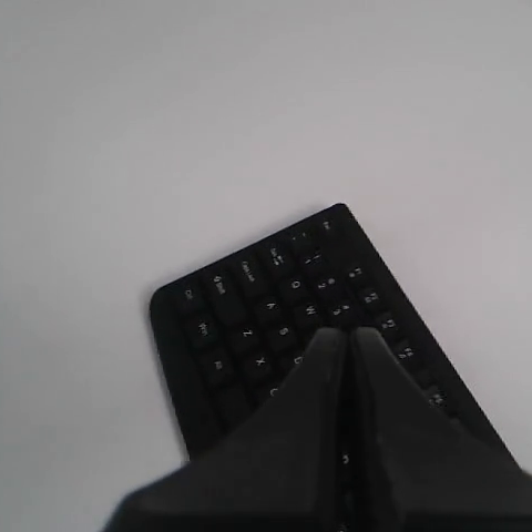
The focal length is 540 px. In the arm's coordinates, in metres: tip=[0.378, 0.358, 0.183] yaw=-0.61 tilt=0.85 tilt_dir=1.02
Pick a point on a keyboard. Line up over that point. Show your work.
Keyboard: pixel (235, 324)
Where the gripper would land: (357, 478)
Offset right in the image ≈ -0.070 m
Offset up in the image ≈ 0.081 m
Image right, in the arm's axes = (cos(yaw), sin(yaw)) = (cos(-0.61), sin(-0.61)) = (0.820, -0.573)
Image up, in the arm's axes = (-sin(yaw), cos(yaw)) = (0.573, 0.820)
Move = offset right × image right + offset up × image up = -0.070 × (0.820, -0.573) + 0.081 × (0.573, 0.820) = (-0.011, 0.107) m
Goal = tip + move = (0.378, 0.358) + (-0.011, 0.107) = (0.367, 0.465) m
Length of the move = √((-0.011)² + 0.107²) = 0.108 m
Lined up already (within 0.02 m)? 0.108 ≥ 0.02, so no
